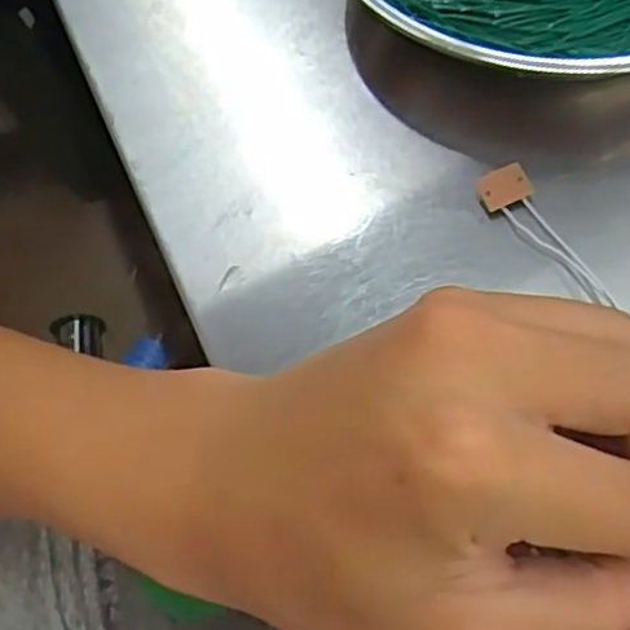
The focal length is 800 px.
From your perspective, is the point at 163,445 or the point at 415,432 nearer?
the point at 415,432

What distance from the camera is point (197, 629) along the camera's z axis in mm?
335

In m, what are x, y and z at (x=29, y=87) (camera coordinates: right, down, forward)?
(-0.334, -0.269, 0.951)

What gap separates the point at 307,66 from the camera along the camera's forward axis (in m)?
0.64

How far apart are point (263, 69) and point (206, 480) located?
1.674 feet

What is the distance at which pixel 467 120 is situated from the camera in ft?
1.06

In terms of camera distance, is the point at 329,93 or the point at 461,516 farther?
the point at 329,93

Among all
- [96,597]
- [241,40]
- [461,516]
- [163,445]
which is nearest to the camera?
[461,516]

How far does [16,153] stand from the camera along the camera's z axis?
44.19 inches

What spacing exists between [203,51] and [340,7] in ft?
0.45

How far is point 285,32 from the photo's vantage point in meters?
0.60

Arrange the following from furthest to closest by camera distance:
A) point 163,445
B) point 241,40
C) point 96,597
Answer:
point 241,40 → point 96,597 → point 163,445

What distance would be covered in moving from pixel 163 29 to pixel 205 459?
0.51 metres

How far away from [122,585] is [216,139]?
48.2 centimetres

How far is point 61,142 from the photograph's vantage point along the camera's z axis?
108.1 centimetres

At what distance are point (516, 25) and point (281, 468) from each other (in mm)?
185

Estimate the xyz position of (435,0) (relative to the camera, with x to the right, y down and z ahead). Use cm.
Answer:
(4.4, -11.6, 28.6)

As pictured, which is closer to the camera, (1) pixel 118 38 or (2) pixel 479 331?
(2) pixel 479 331

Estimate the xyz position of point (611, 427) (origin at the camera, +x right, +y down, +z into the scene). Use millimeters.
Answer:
(68, 26, 182)

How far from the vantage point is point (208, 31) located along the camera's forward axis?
627 mm

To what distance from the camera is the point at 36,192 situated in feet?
3.92

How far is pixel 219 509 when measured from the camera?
0.647 feet
